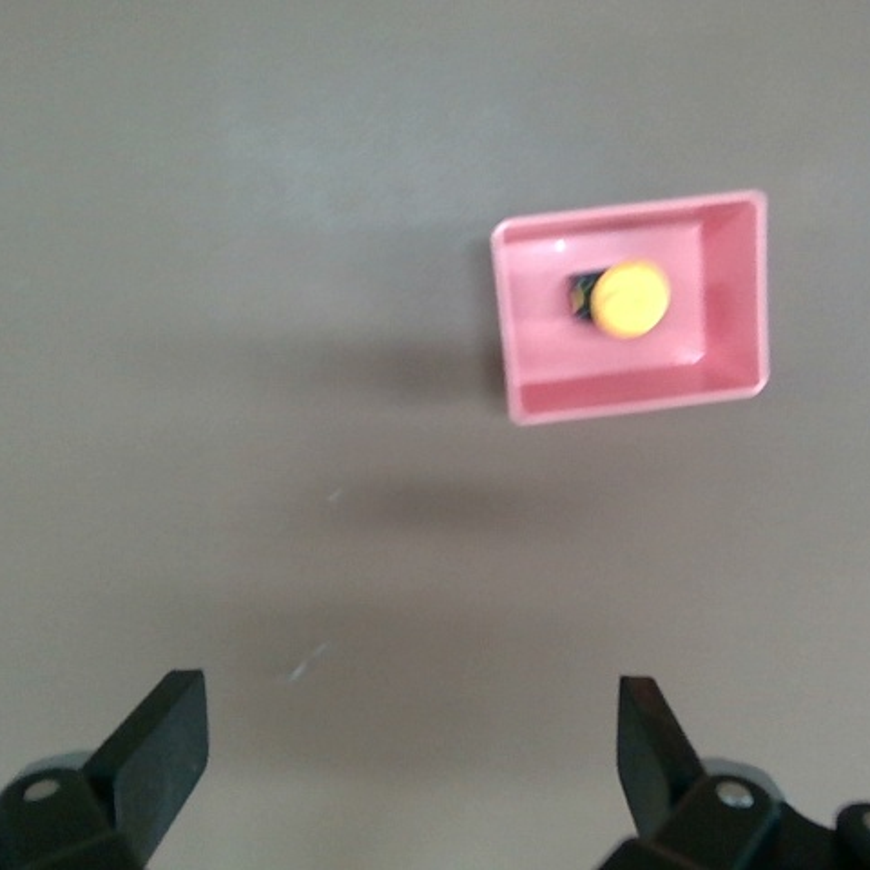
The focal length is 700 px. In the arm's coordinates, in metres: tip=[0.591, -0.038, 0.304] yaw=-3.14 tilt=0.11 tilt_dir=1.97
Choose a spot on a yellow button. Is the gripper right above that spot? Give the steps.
Yellow button: at (631, 294)
Where the gripper would land: (423, 428)
Gap right in the image ≈ 0.110 m
Gap up in the image ≈ 0.087 m
Image right, in the arm's axes = (cos(yaw), sin(yaw)) = (cos(-3.14), sin(-3.14)) = (-1.000, -0.002)
Image up, in the arm's axes = (-sin(yaw), cos(yaw)) = (0.002, -1.000)
Move = gap right × image right + gap up × image up = 0.110 × (-1.000, -0.002) + 0.087 × (0.002, -1.000) = (-0.110, -0.087) m
New position = tip + move = (0.591, -0.038) + (-0.110, -0.087) = (0.481, -0.125) m
Length of the move = √((-0.110)² + (-0.087)²) = 0.140 m
Lined up (within 0.02 m)? 0.140 ≥ 0.02, so no
